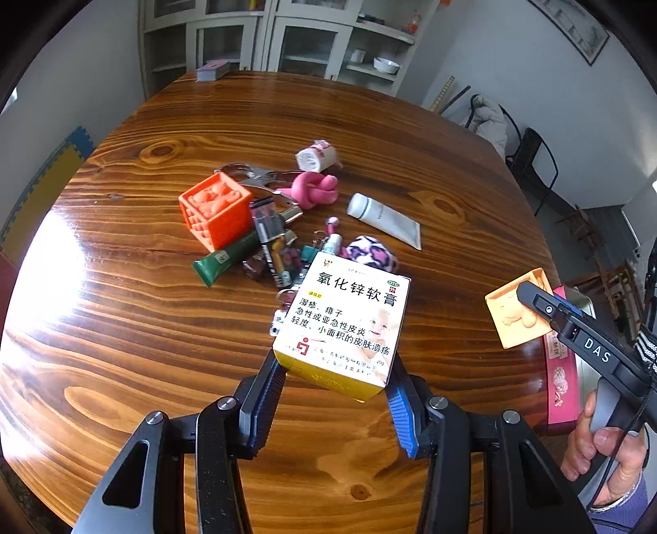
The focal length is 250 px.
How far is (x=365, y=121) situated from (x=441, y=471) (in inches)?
21.27

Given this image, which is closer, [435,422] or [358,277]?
[435,422]

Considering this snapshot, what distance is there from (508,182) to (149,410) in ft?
2.627

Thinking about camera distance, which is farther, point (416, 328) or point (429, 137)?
point (429, 137)

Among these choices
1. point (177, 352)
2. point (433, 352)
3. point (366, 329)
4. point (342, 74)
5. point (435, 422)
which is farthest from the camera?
point (342, 74)

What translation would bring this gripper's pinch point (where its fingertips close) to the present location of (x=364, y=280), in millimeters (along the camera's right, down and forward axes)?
(13, -38, -29)

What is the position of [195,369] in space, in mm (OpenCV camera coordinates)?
(-118, 69, 188)

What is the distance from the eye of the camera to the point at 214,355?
198 mm

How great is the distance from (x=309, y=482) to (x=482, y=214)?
468 mm

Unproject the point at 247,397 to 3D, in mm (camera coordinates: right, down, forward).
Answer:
(-29, 37, 77)

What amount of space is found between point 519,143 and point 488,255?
228.7cm

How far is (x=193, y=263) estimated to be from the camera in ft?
0.691

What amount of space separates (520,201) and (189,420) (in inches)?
27.88

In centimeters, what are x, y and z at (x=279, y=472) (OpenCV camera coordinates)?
(-4.4, 15.2, 16.8)

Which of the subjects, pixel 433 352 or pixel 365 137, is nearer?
pixel 433 352

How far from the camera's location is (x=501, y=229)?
0.384 m

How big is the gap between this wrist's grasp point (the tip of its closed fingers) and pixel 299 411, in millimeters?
98

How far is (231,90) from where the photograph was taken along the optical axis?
1.311 feet

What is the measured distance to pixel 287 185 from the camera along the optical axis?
0.282 metres

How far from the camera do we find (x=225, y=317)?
213 millimetres

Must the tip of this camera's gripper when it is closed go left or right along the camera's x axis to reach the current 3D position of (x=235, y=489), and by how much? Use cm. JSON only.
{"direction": "left", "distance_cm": 2.3}

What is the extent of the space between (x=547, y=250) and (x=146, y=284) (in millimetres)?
723

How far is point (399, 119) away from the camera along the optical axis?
473 millimetres

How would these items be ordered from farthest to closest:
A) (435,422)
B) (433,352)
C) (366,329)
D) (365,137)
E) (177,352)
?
(365,137) → (433,352) → (177,352) → (366,329) → (435,422)

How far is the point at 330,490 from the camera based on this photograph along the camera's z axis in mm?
168

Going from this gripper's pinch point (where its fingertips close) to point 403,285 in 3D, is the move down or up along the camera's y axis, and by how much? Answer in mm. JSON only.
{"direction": "up", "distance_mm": 36}

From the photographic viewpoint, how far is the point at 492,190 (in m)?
0.442
